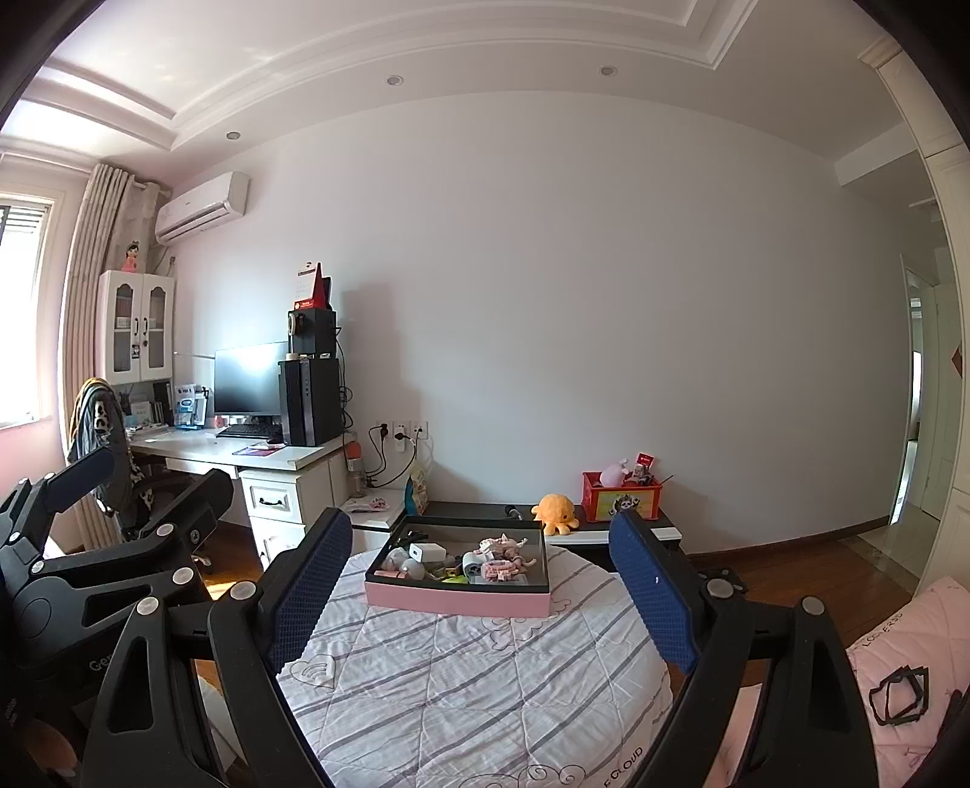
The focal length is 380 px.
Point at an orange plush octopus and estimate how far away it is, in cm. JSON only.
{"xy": [555, 513], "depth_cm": 142.0}
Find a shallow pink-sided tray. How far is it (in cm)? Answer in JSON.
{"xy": [458, 601], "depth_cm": 50.1}
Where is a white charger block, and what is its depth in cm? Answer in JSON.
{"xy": [426, 552], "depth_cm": 58.2}
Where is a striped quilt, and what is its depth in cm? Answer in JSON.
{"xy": [461, 685], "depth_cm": 35.9}
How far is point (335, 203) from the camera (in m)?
1.65
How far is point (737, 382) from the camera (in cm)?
154.9
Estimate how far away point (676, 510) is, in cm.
166.0
